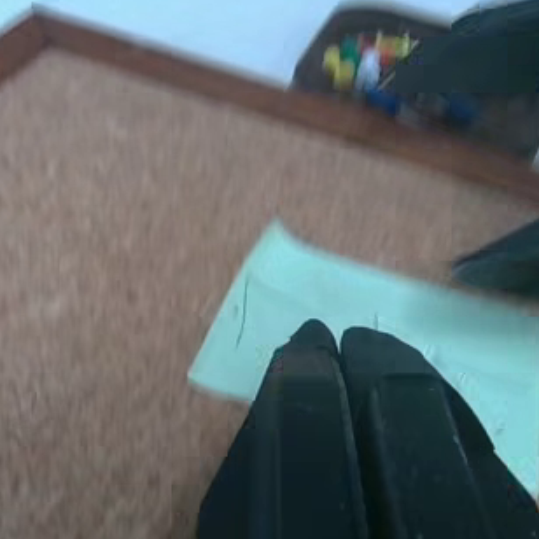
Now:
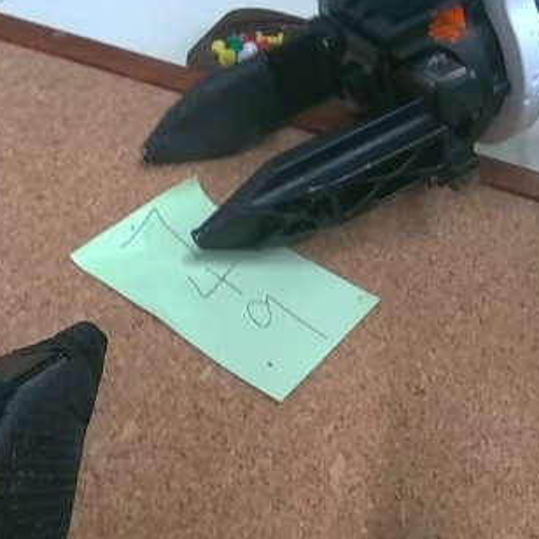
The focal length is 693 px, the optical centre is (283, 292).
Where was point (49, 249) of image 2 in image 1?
[151, 383]
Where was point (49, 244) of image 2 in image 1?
[150, 374]
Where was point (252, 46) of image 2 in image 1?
[373, 54]
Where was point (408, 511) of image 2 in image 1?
out of view
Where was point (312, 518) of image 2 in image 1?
out of view
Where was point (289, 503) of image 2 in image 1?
out of view
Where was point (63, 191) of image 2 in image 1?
[161, 285]
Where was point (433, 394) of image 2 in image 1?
out of view
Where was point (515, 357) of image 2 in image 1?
out of view
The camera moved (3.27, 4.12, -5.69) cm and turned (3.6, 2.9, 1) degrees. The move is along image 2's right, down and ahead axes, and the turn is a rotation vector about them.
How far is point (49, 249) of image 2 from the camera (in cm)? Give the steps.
Same point in image 1: (151, 383)
Lens distortion: small
Without the rotation = (151, 383) rotated by (-3.6, -2.9, -1) degrees = (115, 432)
Shift in y = 432 - 249 = 183 px
Pixels from centre = 432 - 292 = 140 px
Depth = (focal length * move down - pixels from centre * move ahead) / shift = (693 * 4.12 - 140 * (-5.69)) / 183 = (2855.16 - (-796.6)) / 183 = 3651.76 / 183 = 20.0 cm
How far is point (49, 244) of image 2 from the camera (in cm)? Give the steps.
Same point in image 1: (150, 374)
Lens distortion: small
Without the rotation = (150, 374) rotated by (-3.6, -2.9, -1) degrees = (114, 422)
Shift in y = 422 - 244 = 178 px
Pixels from centre = 422 - 292 = 130 px
Depth = (focal length * move down - pixels from centre * move ahead) / shift = (693 * 4.12 - 130 * (-5.69)) / 178 = (2855.16 - (-739.7)) / 178 = 3594.86 / 178 = 20.2 cm
